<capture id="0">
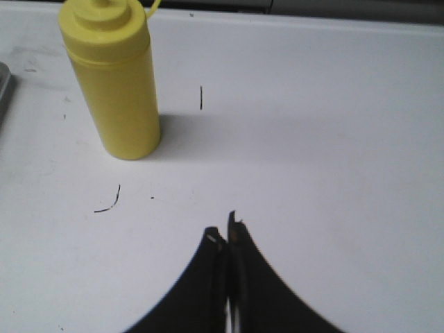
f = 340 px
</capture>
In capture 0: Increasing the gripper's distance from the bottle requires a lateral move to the right.
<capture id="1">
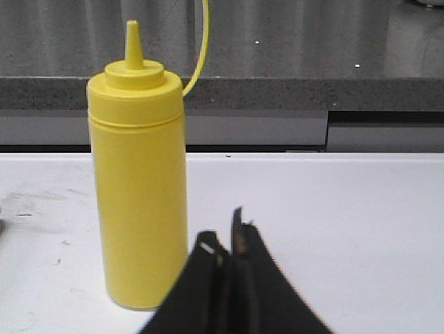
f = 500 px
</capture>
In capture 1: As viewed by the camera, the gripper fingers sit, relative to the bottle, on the right.
